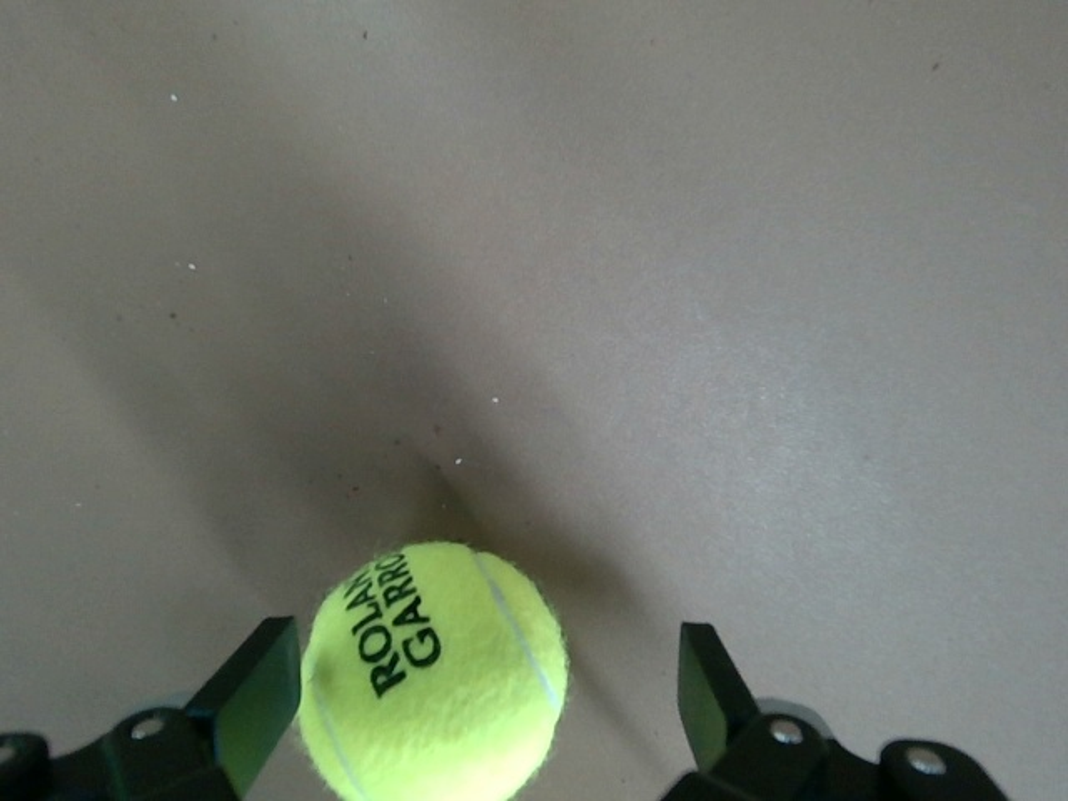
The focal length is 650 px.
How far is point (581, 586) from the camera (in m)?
0.20
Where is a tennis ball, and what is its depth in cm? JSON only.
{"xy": [436, 666], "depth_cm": 13.9}
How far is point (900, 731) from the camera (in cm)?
19.5
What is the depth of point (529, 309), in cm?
19.8
